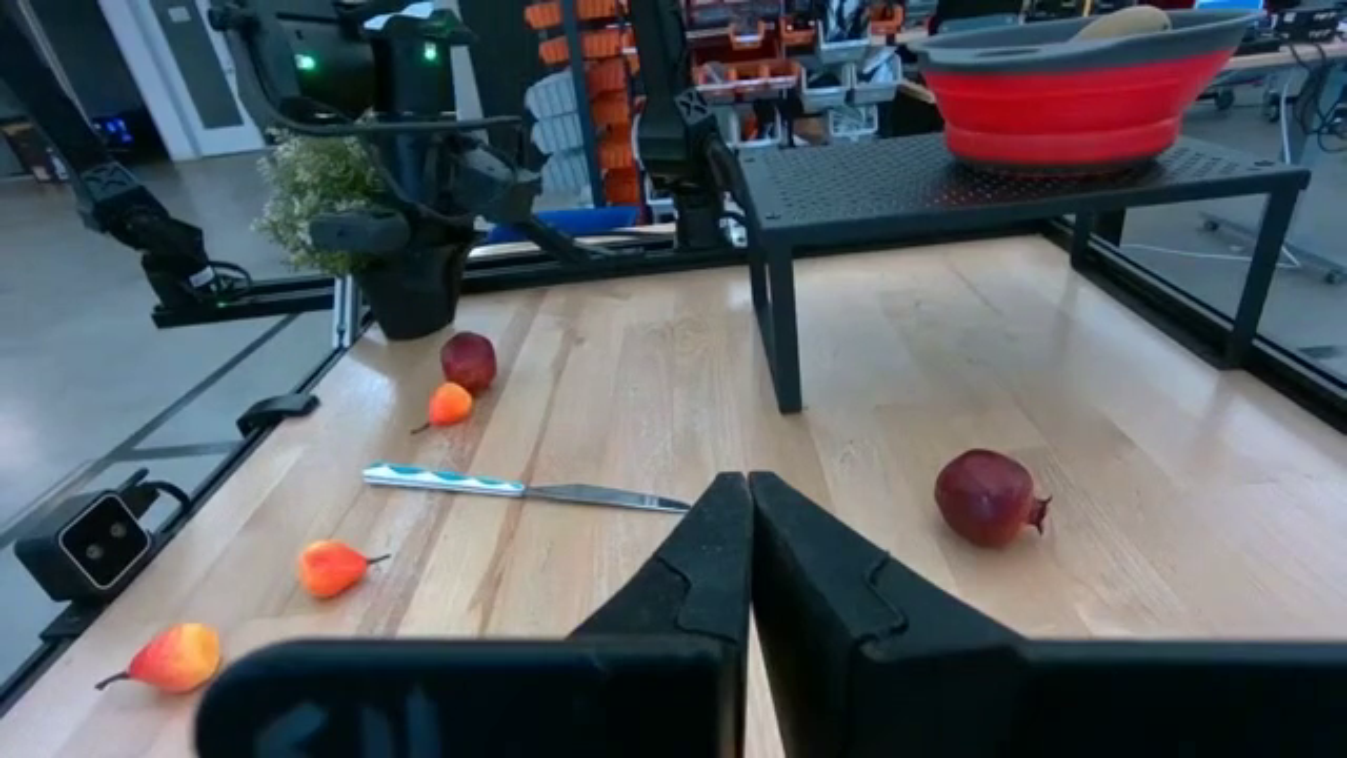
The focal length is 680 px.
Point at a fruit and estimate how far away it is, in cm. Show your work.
Position in the image: (333, 567)
Edge pixels: (322, 542), (355, 583)
Size in pixels = √((355 − 322)² + (583 − 542)²) = 53 px
Real size ≈ 2.9 cm
Distance = focal length × real size / size in pixels = 680 × 2.9 / 53 = 37.2 cm
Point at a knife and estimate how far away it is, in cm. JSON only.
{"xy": [390, 474], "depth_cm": 45.3}
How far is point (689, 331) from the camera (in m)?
0.616
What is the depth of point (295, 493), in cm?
46.1
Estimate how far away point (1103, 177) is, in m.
0.415
